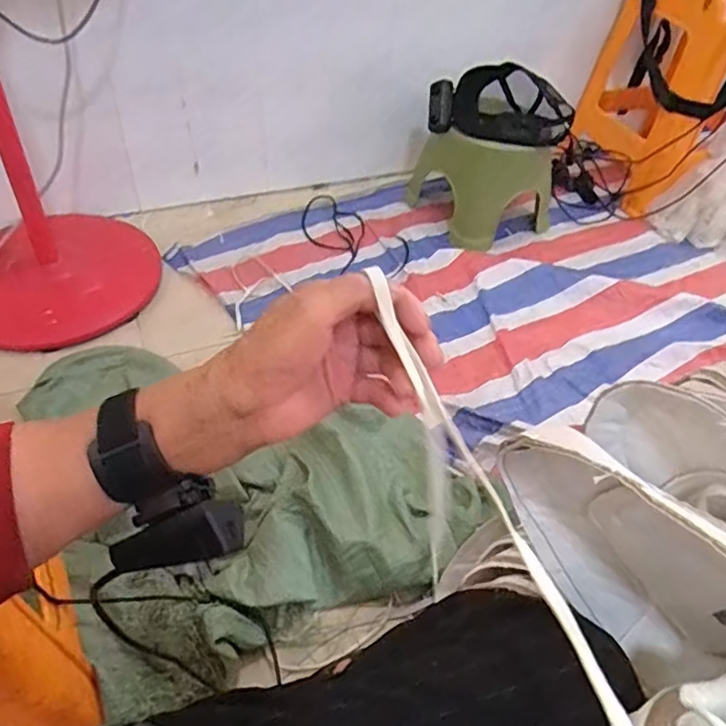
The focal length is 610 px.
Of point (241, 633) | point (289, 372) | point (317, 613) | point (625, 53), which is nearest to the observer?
point (289, 372)

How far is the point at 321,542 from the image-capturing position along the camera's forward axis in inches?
33.37

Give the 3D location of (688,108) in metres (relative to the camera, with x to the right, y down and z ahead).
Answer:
(0.782, -0.610, 1.474)

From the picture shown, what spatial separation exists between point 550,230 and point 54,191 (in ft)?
4.42

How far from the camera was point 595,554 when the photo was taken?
0.42 meters

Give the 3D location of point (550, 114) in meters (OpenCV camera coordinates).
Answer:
(0.428, -0.566, 1.398)

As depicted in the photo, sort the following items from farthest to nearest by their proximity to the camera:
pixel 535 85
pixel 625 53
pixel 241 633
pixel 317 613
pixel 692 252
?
pixel 625 53 → pixel 692 252 → pixel 535 85 → pixel 317 613 → pixel 241 633

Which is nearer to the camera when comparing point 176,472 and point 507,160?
point 176,472

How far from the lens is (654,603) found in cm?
41.6

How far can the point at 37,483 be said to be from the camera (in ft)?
1.04

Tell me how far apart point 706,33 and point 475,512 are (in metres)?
1.25

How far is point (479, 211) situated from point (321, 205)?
0.42m

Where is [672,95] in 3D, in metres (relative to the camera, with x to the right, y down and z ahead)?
(0.745, -0.644, 1.476)

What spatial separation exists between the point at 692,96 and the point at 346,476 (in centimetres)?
124.6

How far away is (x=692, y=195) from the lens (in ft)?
5.05

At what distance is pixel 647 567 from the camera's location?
0.40 m

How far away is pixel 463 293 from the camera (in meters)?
1.36

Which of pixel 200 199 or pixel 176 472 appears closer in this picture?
pixel 176 472

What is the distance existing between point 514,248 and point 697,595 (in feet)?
4.17

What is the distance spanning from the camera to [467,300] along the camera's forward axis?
1345mm

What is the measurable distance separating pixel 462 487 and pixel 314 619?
28.5 cm

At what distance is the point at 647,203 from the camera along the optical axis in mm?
1601

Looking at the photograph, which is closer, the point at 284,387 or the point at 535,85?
the point at 284,387
